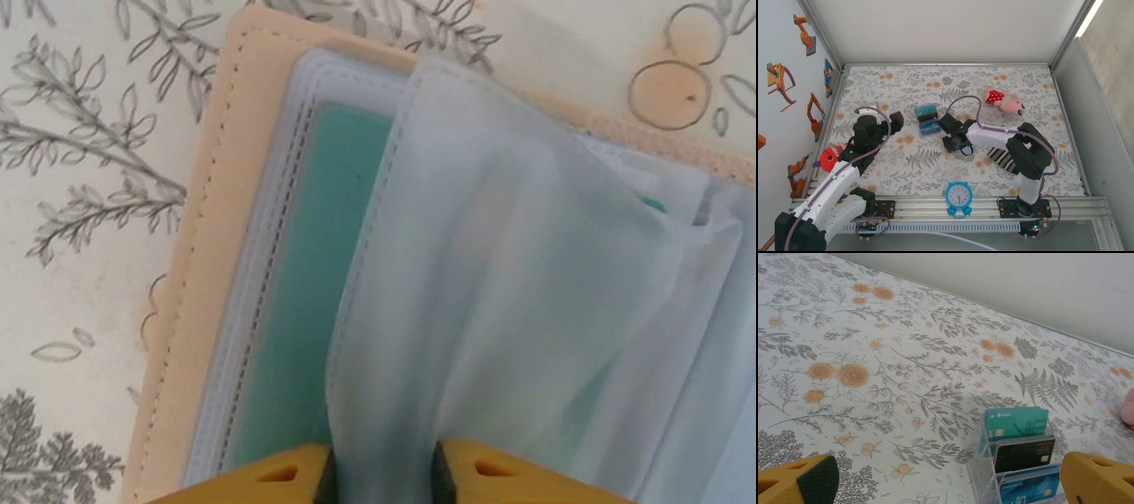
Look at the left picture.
Q: Camera view: the card holder near (195, 245) left or right of the gripper?
A: Left.
Q: left/right + up/down from the tool axis to the teal card near (296, 290)
A: Left: 1.5 centimeters and up: 2.3 centimeters.
Q: Estimate the distance between the camera and the teal card near (296, 290).
A: 10.0 centimeters.
Q: Report the distance the card holder near (195, 245) lies ahead of the fingertips along the gripper's heading.
A: 2.4 centimeters.
Q: Measure how far the card holder near (195, 245) sits above or below the gripper's centerline in the wrist view.
A: Up: 2.9 centimeters.
